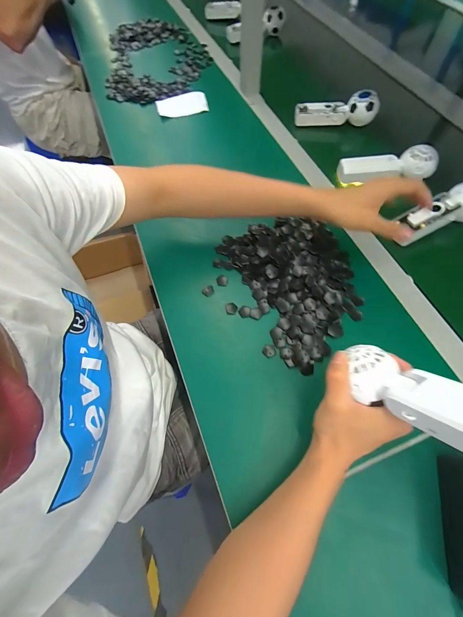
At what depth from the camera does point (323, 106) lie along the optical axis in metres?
0.598

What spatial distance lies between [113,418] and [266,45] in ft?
3.743

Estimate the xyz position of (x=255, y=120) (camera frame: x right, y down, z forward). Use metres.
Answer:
(0.056, -0.443, 0.627)

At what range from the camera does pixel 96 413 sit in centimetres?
26.9

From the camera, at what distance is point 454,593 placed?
0.276 metres

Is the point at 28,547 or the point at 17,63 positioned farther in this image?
the point at 17,63

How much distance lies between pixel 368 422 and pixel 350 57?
100.0cm

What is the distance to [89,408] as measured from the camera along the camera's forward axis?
0.870 feet

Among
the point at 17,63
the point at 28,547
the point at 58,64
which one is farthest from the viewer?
the point at 58,64

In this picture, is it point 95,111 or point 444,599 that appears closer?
point 444,599

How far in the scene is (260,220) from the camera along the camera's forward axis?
49.1cm

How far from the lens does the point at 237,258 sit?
0.453m

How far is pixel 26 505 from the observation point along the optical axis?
18.5 centimetres

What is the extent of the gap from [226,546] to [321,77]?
3.865 ft

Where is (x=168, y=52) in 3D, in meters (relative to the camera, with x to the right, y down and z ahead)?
(-0.185, -0.757, 0.789)

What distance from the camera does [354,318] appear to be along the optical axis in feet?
1.346

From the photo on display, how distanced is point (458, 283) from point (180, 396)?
2.093ft

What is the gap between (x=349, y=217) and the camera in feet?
1.205

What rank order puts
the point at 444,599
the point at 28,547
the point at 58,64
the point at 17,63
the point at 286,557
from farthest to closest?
the point at 58,64, the point at 17,63, the point at 444,599, the point at 286,557, the point at 28,547

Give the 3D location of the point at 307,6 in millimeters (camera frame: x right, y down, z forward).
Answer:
(267, -1066, 943)

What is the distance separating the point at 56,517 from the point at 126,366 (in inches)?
9.88

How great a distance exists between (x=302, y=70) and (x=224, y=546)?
119.4 centimetres

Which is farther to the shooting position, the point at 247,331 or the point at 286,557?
the point at 247,331
